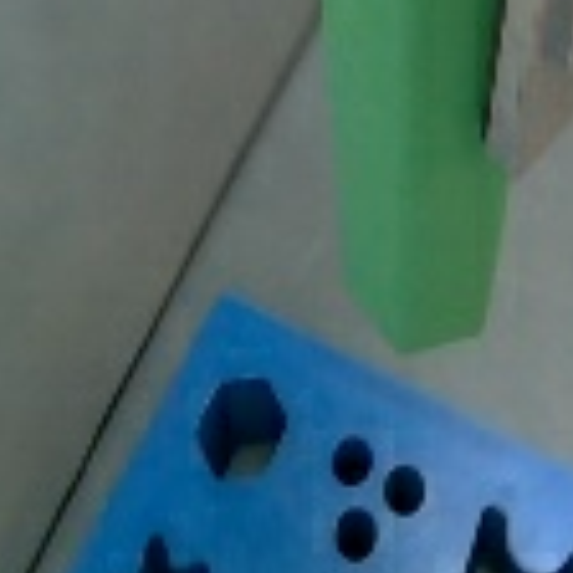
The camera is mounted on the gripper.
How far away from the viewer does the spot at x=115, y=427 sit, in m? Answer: About 0.458 meters from the camera.
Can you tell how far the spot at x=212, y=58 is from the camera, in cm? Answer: Maybe 52.3 centimeters.
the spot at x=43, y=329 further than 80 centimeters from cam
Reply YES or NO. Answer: NO.
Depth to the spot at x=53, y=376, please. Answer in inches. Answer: Somewhere near 17.3 inches.
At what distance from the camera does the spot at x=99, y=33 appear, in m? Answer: Roughly 0.478 meters from the viewpoint.
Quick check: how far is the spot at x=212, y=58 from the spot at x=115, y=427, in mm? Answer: Just about 186 millimeters.
